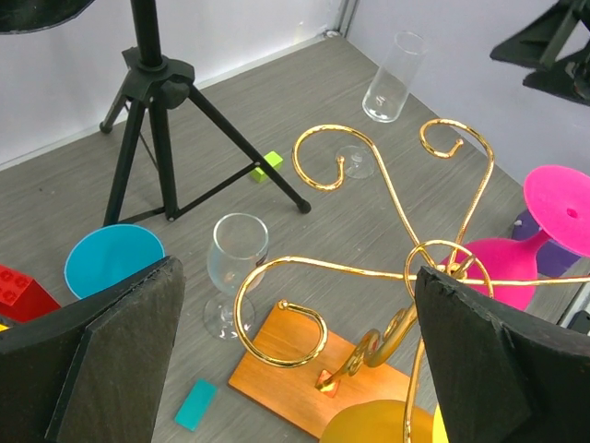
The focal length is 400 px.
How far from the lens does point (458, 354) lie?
0.104 m

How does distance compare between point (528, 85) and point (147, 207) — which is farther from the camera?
point (147, 207)

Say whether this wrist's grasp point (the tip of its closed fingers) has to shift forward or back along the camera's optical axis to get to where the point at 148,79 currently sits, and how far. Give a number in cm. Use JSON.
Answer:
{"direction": "forward", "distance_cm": 20.3}

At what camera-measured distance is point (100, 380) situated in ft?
0.290

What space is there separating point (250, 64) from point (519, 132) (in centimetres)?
54.9

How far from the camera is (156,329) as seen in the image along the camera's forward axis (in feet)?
0.395

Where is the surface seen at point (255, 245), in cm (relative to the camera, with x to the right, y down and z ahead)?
(-3.5, 2.2, 36.6)

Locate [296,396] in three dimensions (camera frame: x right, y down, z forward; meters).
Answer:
(0.002, 0.208, 0.472)

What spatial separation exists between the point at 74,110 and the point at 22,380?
66.0 centimetres

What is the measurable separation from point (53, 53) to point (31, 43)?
0.029 metres

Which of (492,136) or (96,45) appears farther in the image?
(492,136)

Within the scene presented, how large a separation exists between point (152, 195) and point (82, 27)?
0.790 feet

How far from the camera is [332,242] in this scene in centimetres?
61.7

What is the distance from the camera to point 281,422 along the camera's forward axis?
0.473 meters

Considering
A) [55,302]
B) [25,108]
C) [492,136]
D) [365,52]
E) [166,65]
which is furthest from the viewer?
[365,52]

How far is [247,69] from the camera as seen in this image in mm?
790

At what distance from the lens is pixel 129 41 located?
60.3 centimetres

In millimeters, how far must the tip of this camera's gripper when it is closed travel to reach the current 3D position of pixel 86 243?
304

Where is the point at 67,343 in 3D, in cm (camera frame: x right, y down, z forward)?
(-4.3, 2.3, 7.7)

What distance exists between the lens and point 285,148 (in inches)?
27.54

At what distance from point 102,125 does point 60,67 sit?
0.096m

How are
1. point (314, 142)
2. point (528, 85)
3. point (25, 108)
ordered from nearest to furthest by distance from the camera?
point (528, 85)
point (25, 108)
point (314, 142)

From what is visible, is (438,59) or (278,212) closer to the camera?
(278,212)

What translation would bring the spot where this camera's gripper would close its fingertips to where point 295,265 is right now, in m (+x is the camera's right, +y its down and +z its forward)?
(-0.001, 0.045, 0.435)

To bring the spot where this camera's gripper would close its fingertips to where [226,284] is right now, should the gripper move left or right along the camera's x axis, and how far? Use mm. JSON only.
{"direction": "left", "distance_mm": 66}

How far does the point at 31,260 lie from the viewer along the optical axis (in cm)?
52.1

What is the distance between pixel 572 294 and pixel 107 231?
27.78 inches
